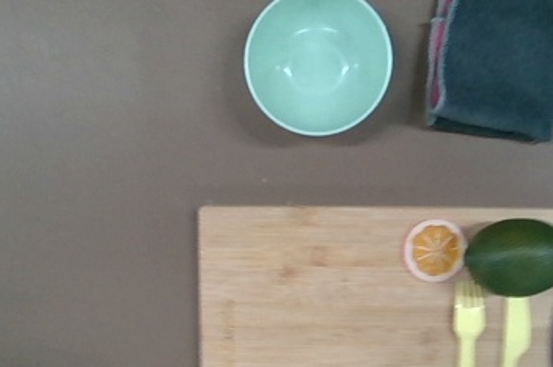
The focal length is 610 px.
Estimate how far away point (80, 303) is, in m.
0.591
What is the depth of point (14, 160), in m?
0.574
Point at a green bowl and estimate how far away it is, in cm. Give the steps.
Position in the image: (318, 60)
Edge pixels: (265, 113), (371, 7)
Span in the image = sqrt((371 - 265)**2 + (113 - 7)**2) = 150 px
Physical span ~ 12.1 cm
Depth = focal length * physical span / span in the image = 610 * 12.1 / 150 = 49.2 cm
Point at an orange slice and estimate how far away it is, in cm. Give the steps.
Position in the image: (435, 242)
Edge pixels: (435, 220), (435, 281)
Span in the image = 281 - 220 = 61 px
Physical span ~ 5.6 cm
Depth = focal length * physical span / span in the image = 610 * 5.6 / 61 = 56.0 cm
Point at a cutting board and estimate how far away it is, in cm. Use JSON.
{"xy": [327, 347], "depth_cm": 57.1}
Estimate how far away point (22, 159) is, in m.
0.573
